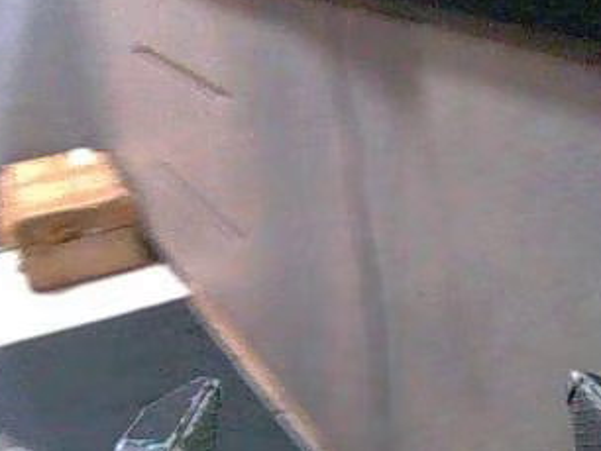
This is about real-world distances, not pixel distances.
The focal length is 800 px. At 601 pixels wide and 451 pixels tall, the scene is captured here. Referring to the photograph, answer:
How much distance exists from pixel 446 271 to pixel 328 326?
0.31m

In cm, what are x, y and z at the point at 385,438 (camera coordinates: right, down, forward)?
(10.7, 27.1, 99.9)

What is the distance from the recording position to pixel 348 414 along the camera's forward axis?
1093mm

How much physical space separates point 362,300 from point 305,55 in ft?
0.96

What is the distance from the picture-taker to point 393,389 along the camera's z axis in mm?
950

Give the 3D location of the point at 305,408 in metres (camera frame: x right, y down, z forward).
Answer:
(0.006, 0.289, 1.236)

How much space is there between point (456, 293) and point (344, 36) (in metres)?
0.29

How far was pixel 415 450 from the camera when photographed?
93.4cm

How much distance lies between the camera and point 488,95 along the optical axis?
0.66m

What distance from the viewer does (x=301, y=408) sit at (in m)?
1.25

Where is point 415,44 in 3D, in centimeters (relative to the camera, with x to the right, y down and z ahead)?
(10.3, -16.2, 74.7)

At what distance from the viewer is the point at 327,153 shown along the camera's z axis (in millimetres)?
949

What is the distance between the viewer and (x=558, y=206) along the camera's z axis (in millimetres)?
615

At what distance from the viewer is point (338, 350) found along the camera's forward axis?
1.06m

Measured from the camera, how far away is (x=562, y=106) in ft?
1.93
